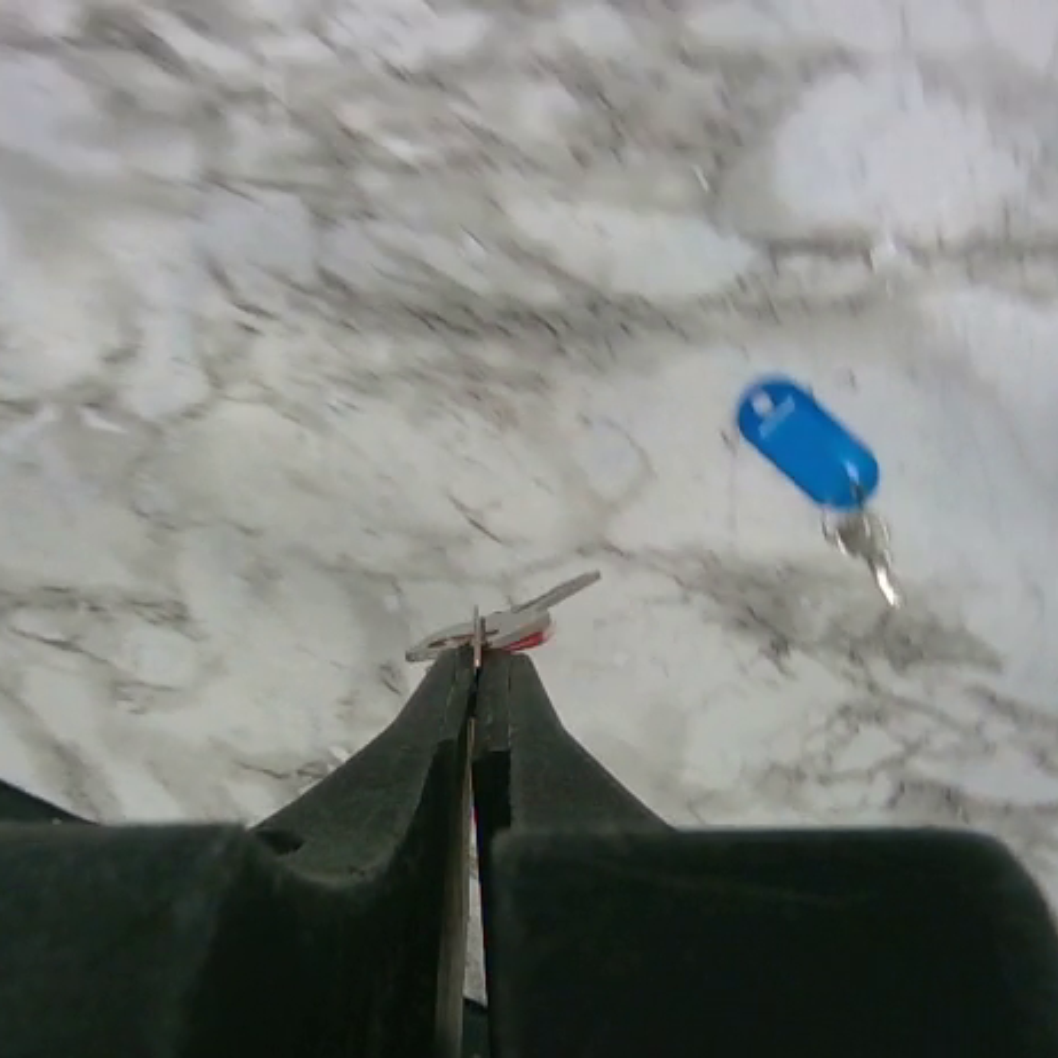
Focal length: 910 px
Q: What's your best estimate of how long the blue key is? Tell me briefly.
A: 0.049 meters, roughly.
Q: Give me the range from the camera to the blue key. Tell me briefly.
A: Roughly 0.272 meters from the viewpoint.
Q: Any idea how wide the blue key is? Tell me briefly.
A: Maybe 0.022 meters.
